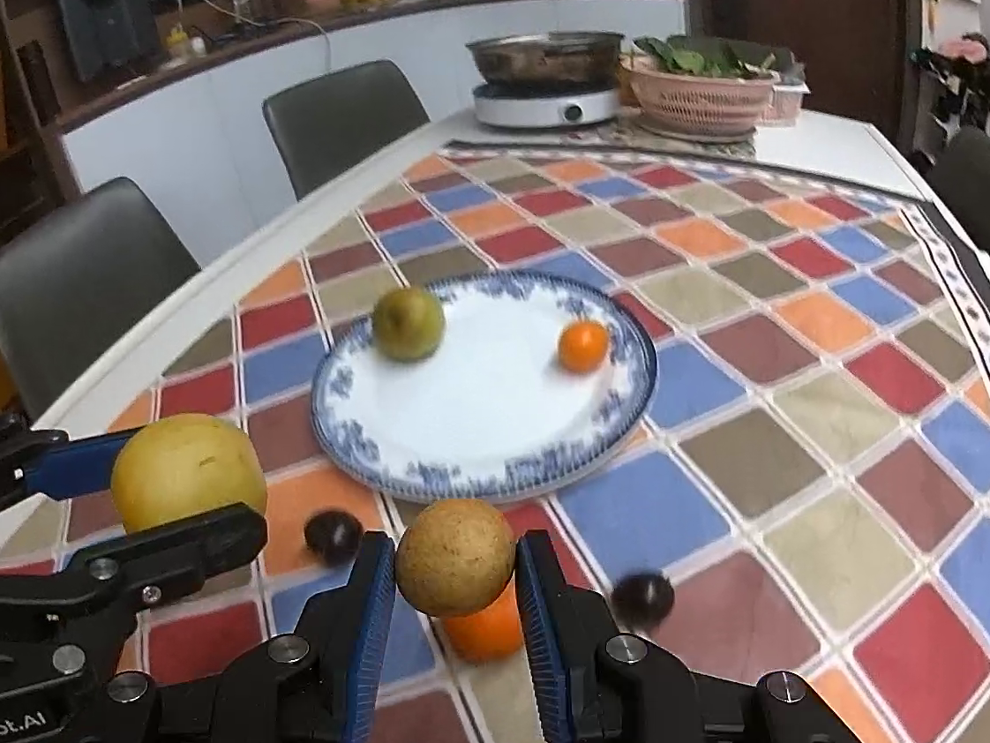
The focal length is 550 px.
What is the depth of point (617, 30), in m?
1.52
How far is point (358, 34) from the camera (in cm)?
133.6
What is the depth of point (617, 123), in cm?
78.4
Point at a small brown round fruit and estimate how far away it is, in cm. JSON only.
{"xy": [458, 547], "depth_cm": 11.0}
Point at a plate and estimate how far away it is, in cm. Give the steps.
Position in the image: (488, 419)
Edges: (312, 388), (653, 384)
Apparent size = sqrt((653 - 312)^2 + (388 - 384)^2) = 341 px
Real size: about 21.4 cm
Depth = focal length * real size / apparent size = 550 * 21.4 / 341 = 34.5 cm
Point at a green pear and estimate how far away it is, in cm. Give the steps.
Position in the image: (409, 320)
Edges: (408, 287), (408, 361)
Apparent size = 361 - 287 = 74 px
Real size: about 4.9 cm
Depth = focal length * real size / apparent size = 550 * 4.9 / 74 = 36.4 cm
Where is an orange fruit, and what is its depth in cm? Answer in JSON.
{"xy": [581, 340], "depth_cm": 32.2}
